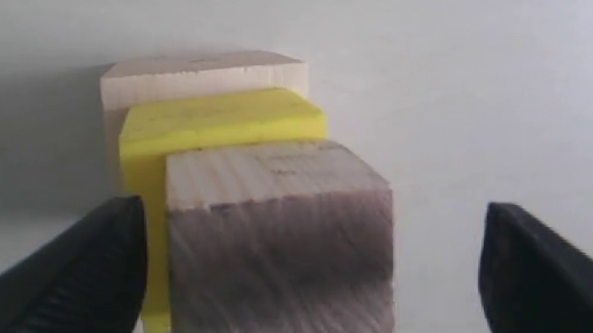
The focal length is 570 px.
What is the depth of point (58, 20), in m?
0.281
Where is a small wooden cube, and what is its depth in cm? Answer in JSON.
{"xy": [283, 306], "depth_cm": 12.7}
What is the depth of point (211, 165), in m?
0.149
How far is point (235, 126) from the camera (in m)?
0.169
